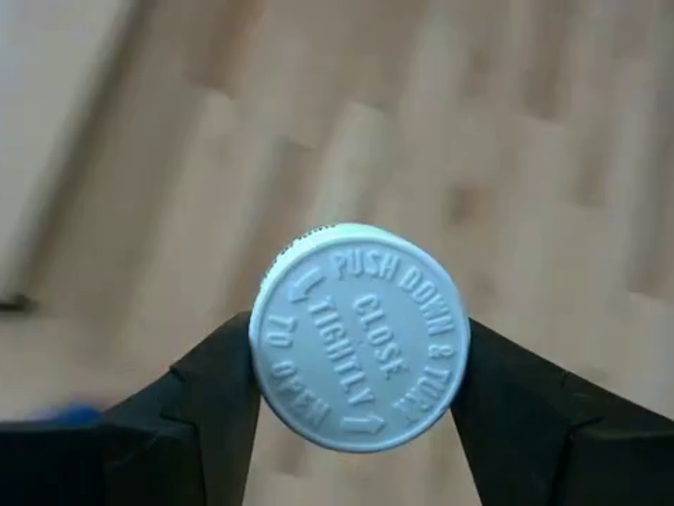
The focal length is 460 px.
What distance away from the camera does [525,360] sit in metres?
0.080

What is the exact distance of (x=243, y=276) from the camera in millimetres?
323

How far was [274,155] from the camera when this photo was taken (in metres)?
0.344

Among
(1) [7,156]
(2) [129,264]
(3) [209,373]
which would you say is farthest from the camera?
(2) [129,264]

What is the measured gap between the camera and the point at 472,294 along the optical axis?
1.144 feet

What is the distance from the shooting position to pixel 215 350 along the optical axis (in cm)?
8.1

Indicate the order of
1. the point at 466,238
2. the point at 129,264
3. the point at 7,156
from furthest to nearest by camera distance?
the point at 466,238 > the point at 129,264 > the point at 7,156

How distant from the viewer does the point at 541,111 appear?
0.388 metres

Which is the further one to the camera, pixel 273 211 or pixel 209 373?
pixel 273 211

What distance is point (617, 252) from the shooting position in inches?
14.77

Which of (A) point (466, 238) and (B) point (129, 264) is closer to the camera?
(B) point (129, 264)

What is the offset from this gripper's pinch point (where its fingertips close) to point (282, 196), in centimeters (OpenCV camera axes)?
(-4.7, -6.2, 23.0)

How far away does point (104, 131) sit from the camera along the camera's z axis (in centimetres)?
30.9

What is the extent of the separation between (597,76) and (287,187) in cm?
29.1

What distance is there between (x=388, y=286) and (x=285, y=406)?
0.030 m

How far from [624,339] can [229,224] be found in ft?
1.042

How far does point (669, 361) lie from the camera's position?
0.365m

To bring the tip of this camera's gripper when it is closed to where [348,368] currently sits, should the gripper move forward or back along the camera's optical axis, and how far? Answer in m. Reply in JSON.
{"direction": "back", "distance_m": 0.025}

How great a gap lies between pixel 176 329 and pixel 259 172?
129 millimetres

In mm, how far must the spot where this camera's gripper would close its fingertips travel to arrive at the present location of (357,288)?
30

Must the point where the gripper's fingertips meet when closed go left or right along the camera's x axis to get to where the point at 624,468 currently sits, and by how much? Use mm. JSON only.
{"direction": "right", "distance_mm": 27}

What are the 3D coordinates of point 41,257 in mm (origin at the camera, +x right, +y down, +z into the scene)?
(-191, 3, 283)

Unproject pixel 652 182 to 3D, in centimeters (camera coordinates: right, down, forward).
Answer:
(26.6, -6.0, 39.2)

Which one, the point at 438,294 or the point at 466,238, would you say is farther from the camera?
the point at 466,238

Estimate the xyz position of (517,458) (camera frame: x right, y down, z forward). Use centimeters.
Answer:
(2.9, 3.3, 7.3)

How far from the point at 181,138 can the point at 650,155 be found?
0.389 meters

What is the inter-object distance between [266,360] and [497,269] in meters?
0.305
